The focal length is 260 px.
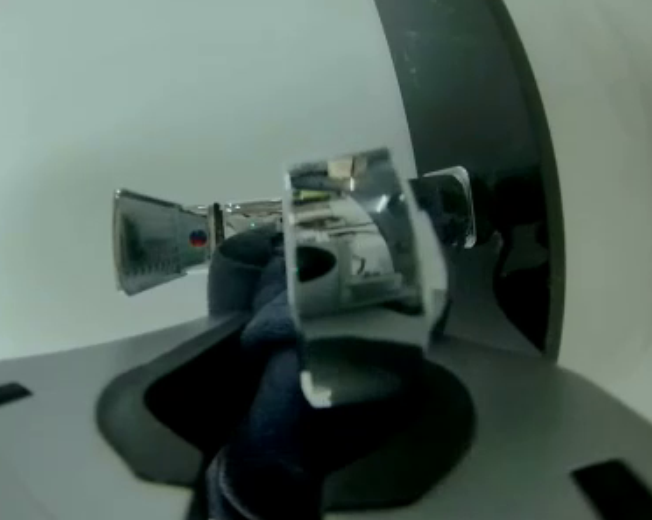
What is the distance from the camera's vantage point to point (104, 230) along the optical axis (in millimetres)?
216

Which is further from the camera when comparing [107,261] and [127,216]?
[107,261]

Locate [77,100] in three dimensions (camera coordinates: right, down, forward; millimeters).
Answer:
(-275, -161, 178)

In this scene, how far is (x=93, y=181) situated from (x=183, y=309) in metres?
0.165

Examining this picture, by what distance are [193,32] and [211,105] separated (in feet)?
0.303

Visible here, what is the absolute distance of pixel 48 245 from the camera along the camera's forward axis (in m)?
0.210

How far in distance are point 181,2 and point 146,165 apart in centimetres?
19.4

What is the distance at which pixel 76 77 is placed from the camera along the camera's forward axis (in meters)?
0.170

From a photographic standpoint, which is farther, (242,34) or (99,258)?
(99,258)

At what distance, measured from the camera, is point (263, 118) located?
213 millimetres

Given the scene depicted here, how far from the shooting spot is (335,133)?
0.224 metres

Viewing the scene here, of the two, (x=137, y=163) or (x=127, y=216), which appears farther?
(x=137, y=163)

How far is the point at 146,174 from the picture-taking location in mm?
210

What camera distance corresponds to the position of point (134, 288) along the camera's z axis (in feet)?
0.394

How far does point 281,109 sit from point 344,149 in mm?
71

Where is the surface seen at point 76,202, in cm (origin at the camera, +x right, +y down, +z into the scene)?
(-26.5, -4.5, 20.5)

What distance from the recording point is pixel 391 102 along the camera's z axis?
8.79 inches

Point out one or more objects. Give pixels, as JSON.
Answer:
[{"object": "dark blue cloth", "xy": [267, 429]}, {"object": "faucet", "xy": [344, 226]}]
